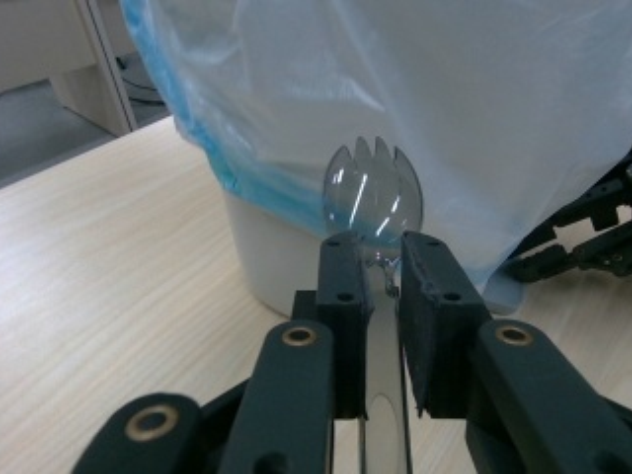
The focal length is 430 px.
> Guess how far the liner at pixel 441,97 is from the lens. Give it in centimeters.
16.3 cm
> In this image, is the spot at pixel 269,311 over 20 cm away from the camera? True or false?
true
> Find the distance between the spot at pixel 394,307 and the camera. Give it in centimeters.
9.6 cm
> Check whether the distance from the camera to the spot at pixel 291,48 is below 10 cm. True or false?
false
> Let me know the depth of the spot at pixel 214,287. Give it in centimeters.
33.2 cm
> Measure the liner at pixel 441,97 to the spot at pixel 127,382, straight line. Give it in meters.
0.248 m
